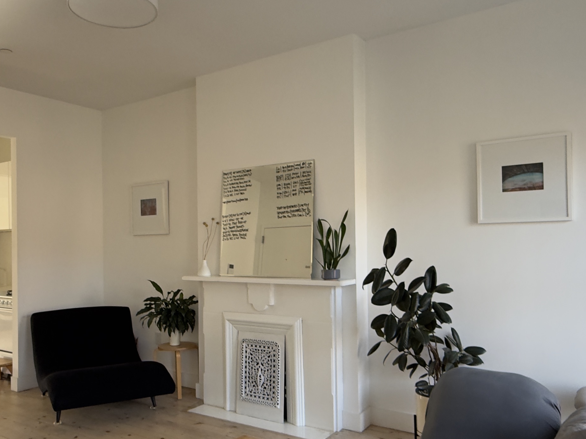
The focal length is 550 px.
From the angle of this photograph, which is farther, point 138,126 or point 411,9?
point 138,126

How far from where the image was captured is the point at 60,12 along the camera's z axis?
136 inches

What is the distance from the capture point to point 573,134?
3441 millimetres

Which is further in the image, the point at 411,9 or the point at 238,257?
the point at 238,257

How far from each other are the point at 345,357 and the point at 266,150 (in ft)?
5.62

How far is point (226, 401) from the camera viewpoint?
445 centimetres

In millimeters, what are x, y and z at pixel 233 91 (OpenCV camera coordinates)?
(-514, -1056, 4577)

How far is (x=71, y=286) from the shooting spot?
5.55 m

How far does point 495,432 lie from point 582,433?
16.4 inches

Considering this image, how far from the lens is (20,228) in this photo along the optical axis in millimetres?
5085

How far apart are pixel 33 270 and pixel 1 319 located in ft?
3.14

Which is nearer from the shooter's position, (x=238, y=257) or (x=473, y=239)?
(x=473, y=239)

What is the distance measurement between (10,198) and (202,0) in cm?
320

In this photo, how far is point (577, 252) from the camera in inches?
134

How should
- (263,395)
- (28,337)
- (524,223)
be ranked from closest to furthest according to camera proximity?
(524,223), (263,395), (28,337)

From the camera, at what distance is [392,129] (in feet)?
13.4

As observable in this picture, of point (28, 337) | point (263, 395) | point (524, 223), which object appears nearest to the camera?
point (524, 223)

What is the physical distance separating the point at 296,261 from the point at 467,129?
1.51 m

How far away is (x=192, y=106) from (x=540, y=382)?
3659mm

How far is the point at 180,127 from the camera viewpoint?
526 centimetres

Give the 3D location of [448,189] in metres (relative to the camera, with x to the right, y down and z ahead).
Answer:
(1.05, -0.20, 3.85)

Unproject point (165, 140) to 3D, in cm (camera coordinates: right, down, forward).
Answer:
(-127, -77, 537)

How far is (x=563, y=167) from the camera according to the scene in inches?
136
